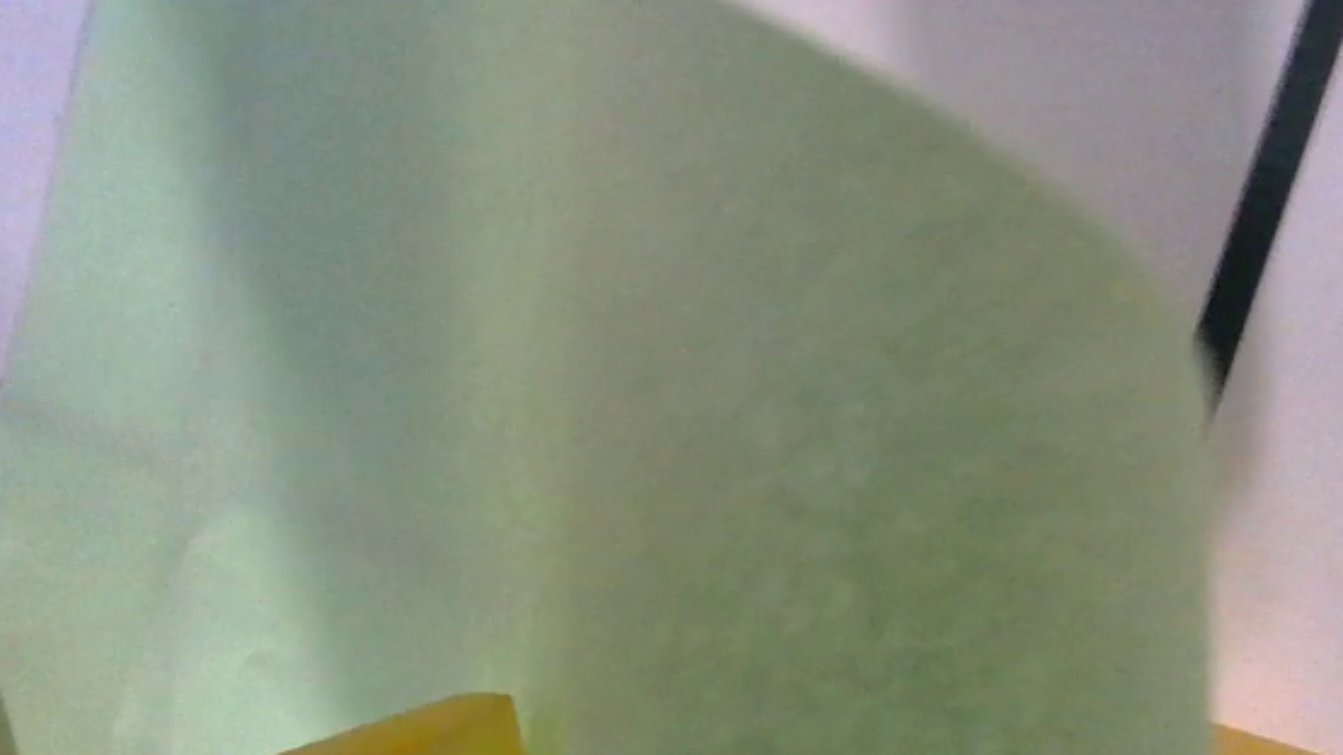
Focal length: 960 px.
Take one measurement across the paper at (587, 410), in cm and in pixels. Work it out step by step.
Physical size ≈ 12.8 cm
Edge pixels: (35, 271), (1206, 566)
Size in the image = sqrt((1206 - 35)^2 + (566 - 271)^2) = 1208 px
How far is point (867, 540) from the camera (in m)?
0.071
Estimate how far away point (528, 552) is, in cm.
10.1
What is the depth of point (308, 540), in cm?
10.7
